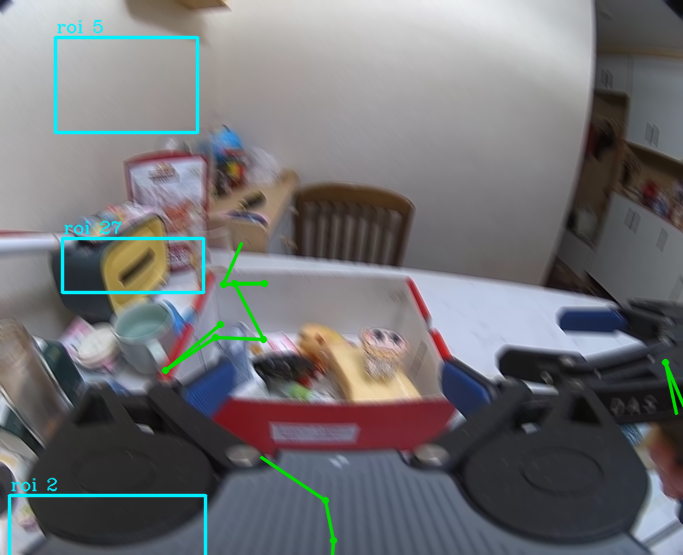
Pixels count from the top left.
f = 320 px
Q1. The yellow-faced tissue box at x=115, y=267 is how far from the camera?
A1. Estimated at 390 mm.

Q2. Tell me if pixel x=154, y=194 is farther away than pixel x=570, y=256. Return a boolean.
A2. False

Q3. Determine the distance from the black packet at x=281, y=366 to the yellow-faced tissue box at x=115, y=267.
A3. Roughly 292 mm in a straight line.

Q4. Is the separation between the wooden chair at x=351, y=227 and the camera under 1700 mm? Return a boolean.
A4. True

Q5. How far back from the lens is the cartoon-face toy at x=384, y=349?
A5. About 333 mm from the camera.

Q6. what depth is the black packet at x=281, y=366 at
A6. Roughly 353 mm from the viewpoint.

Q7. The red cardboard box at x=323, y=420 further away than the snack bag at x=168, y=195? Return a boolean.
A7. False

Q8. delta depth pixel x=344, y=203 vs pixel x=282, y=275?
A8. About 770 mm further away.

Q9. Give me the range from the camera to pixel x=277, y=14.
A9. 872 mm from the camera.

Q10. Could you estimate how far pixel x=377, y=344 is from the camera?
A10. About 336 mm from the camera.

